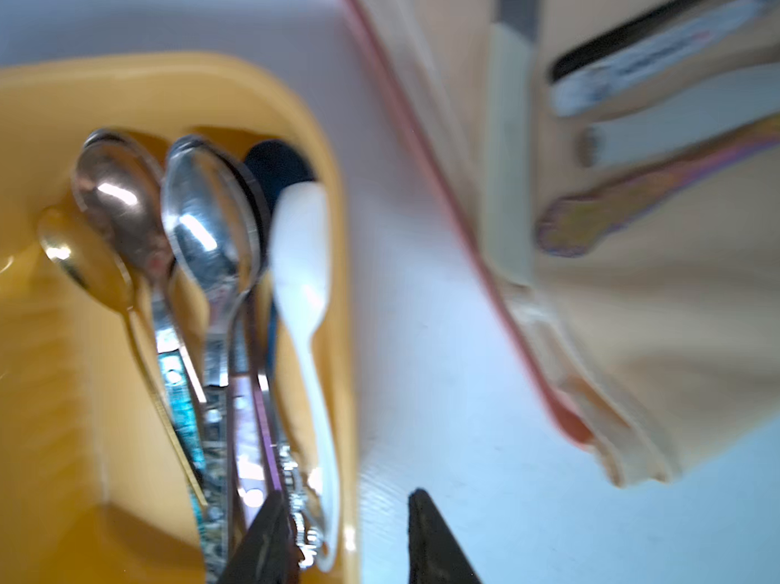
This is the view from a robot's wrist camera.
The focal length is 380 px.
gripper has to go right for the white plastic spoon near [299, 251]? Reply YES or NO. NO.
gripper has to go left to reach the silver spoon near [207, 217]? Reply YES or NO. YES.
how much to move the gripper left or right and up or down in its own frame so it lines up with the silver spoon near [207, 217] Left: 2.1 in and up: 1.9 in.
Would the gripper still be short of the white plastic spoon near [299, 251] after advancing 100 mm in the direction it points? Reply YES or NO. NO.
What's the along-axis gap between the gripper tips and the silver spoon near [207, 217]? 3.1 in.
